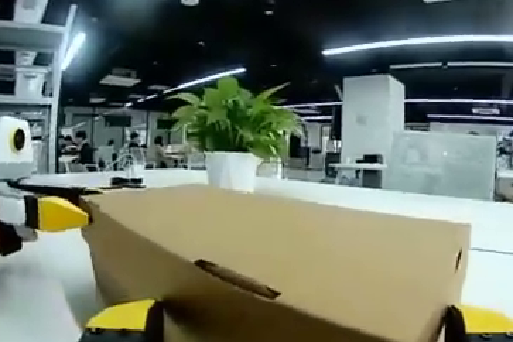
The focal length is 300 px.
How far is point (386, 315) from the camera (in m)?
0.08
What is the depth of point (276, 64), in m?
4.92
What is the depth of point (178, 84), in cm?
565.8
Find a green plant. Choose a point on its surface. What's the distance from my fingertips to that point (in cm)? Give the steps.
Where the fingertips would meet: pixel (317, 296), depth ≈ 12.8 cm
Green plant: pixel (231, 119), depth ≈ 76.0 cm
Ahead = object depth − fingertip depth = 76.0 − 12.8 = 63.2 cm
Right of the fingertips ≈ -17.2 cm
Down from the fingertips ≈ -20.1 cm
Straight-line distance = √(ahead² + right² + down²) = √(63.2² + (-17.2)² + (-20.1)²) = 68.5 cm
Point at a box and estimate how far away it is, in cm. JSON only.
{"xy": [305, 307], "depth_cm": 8.1}
